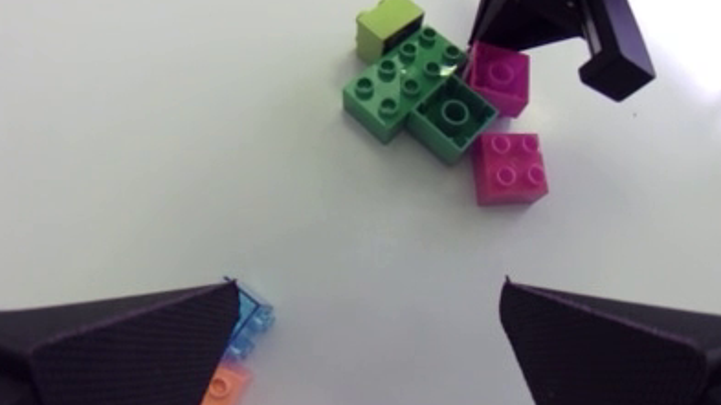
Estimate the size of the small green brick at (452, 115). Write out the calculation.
Physical size ≈ 3.7 cm
Opposite edges: (425, 146), (474, 93)
Size in the image = √((474 − 425)² + (146 − 93)²) = 72 px
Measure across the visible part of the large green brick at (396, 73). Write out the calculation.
Physical size ≈ 3.0 cm
Opposite edges: (381, 58), (423, 100)
Size in the image = √((423 − 381)² + (100 − 58)²) = 59 px
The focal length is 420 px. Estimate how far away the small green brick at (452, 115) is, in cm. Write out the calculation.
Distance from the camera = focal length × physical size ÷ size in the image = 420 × 3.7 ÷ 72 = 21.6 cm
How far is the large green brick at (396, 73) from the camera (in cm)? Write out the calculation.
Distance from the camera = focal length × physical size ÷ size in the image = 420 × 3.0 ÷ 59 = 21.4 cm
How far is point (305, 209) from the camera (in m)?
0.199
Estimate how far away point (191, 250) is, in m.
0.191
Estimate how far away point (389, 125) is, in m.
0.194
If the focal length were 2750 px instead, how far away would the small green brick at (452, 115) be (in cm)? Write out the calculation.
Distance from the camera = focal length × physical size ÷ size in the image = 2750 × 3.7 ÷ 72 = 141.3 cm
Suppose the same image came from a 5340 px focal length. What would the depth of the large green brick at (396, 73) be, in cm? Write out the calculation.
Distance from the camera = focal length × physical size ÷ size in the image = 5340 × 3.0 ÷ 59 = 271.5 cm
